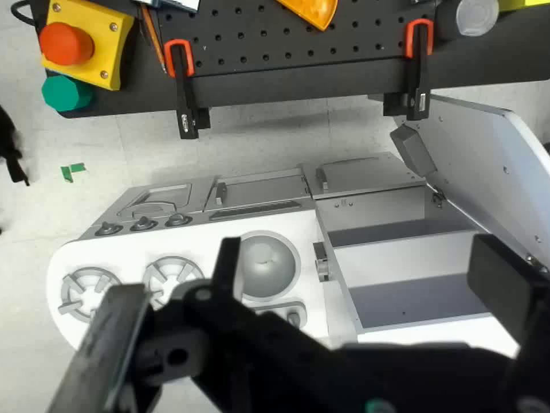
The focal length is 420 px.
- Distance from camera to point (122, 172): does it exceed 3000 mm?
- no
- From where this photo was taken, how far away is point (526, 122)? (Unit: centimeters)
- It's about 123.7 cm away.
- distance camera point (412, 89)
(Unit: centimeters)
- It's about 50.8 cm away.
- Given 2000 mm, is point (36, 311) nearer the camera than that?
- yes
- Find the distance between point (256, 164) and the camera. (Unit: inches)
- About 50.8 in.
